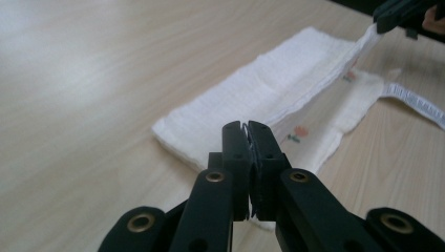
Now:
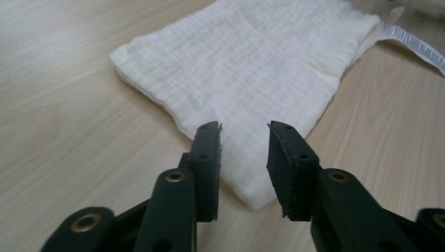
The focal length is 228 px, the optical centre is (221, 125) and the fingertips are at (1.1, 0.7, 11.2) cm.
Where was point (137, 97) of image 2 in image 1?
[176, 163]
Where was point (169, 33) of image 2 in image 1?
[198, 102]
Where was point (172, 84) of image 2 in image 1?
[203, 144]
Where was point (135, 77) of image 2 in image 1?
[172, 141]
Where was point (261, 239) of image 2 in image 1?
out of view
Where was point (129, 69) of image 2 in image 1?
[167, 135]
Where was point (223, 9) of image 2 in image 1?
[242, 77]
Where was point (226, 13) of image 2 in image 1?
[245, 79]
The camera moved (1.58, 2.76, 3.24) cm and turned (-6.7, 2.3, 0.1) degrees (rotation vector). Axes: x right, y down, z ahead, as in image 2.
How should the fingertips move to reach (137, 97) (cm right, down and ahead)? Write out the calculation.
Same point in image 1: (176, 163)
Lens distortion: small
With the camera's turn undone = (176, 163) rotated by (6.7, -2.3, -0.1) degrees = (167, 136)
Shift in y = 136 - 97 = 39 px
Pixels from centre = 136 - 125 = 11 px
Depth = (focal length × move down - pixels from centre × move ahead) / shift = (228 × 2.76 - 11 × 3.24) / 39 = (629.28 - 35.64) / 39 = 593.64 / 39 = 15.2 cm
Right of the camera = (x - centre x) × depth / focal length = (137 - 221) × 15.2 / 228 = -5.6 cm
Down from the camera = (y - centre y) × depth / focal length = (97 - 125) × 15.2 / 228 = -1.9 cm
Offset = (right, down, depth) - fingertips = (-5.6, -1.9, 15.2) - (1.1, 0.7, 11.2) = (-6.7, -2.6, 4.0) cm
Between the fingers? no
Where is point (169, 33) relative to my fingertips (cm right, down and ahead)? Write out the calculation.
Same point in image 1: (198, 102)
Lens distortion: small
With the camera's turn undone = (198, 102) rotated by (6.7, -2.3, -0.1) degrees = (188, 74)
Shift in y = 74 - 33 = 41 px
Pixels from centre = 74 - 125 = -51 px
Depth = (focal length × move down - pixels from centre × move ahead) / shift = (228 × 2.76 - (-51) × 3.24) / 41 = (629.28 - (-165.24)) / 41 = 794.52 / 41 = 19.4 cm
Right of the camera = (x - centre x) × depth / focal length = (169 - 221) × 19.4 / 228 = -4.4 cm
Down from the camera = (y - centre y) × depth / focal length = (33 - 125) × 19.4 / 228 = -7.8 cm
Offset = (right, down, depth) - fingertips = (-4.4, -7.8, 19.4) - (1.1, 0.7, 11.2) = (-5.5, -8.5, 8.2) cm
Between the fingers? no
